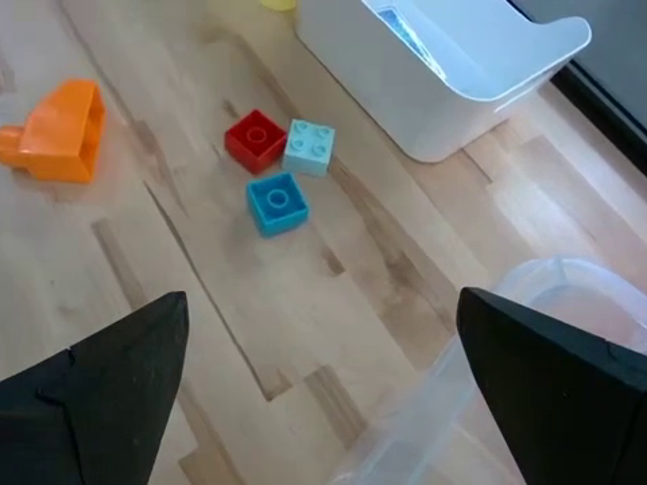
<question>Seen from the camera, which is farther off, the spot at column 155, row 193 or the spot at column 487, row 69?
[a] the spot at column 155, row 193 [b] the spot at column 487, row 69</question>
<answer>b</answer>
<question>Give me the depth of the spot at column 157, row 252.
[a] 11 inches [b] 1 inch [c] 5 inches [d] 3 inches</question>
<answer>a</answer>
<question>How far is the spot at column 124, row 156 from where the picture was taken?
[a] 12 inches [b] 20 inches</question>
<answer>a</answer>
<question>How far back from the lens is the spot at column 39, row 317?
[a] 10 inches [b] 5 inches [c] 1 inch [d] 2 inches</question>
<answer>a</answer>
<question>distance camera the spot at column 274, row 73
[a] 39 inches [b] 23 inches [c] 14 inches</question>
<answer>c</answer>
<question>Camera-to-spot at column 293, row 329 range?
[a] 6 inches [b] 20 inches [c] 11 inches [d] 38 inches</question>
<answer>c</answer>
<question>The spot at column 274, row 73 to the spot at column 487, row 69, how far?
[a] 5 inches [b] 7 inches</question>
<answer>b</answer>
